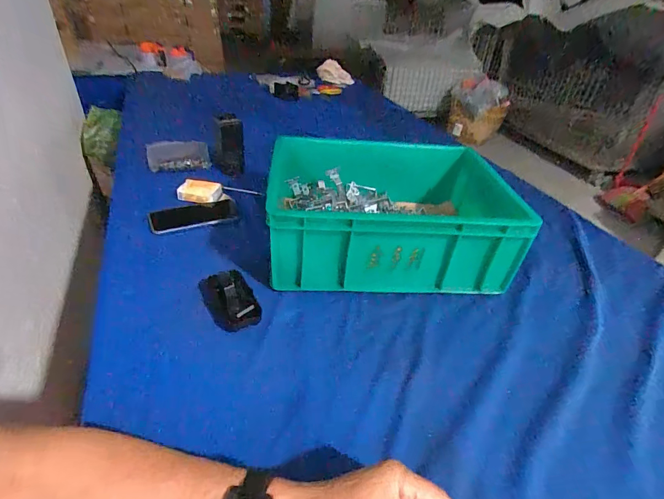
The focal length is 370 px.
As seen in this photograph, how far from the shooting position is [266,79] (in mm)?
1413

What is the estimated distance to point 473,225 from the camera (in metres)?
0.541

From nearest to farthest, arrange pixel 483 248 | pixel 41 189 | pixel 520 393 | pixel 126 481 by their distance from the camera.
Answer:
pixel 126 481 < pixel 520 393 < pixel 483 248 < pixel 41 189

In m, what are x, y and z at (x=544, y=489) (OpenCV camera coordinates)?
(0.239, 0.270, 0.421)

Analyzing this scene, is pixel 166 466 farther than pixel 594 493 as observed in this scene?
No

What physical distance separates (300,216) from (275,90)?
1.191 meters

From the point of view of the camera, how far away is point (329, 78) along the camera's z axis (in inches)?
66.76

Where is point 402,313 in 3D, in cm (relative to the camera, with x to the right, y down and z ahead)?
(11.1, 9.9, 58.3)

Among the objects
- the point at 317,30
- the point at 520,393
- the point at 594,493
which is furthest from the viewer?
the point at 317,30

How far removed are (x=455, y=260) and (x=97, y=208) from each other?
4.102 feet

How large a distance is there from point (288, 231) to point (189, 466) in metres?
0.300

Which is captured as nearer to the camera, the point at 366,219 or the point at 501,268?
the point at 366,219

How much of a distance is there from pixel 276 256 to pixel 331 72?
1.361 metres

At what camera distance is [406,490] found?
0.309 metres

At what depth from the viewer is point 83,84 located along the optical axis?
4.278 ft

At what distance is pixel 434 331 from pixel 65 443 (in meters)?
0.454

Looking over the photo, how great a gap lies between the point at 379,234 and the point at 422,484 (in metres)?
0.317

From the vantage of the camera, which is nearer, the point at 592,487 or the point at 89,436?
the point at 89,436

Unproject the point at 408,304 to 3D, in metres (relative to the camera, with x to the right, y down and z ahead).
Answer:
(0.122, 0.087, 0.595)

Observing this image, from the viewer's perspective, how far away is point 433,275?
1.982 feet

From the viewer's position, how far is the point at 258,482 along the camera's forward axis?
0.315 meters

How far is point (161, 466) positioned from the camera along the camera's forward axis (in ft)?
1.039

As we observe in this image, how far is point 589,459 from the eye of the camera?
1.439ft
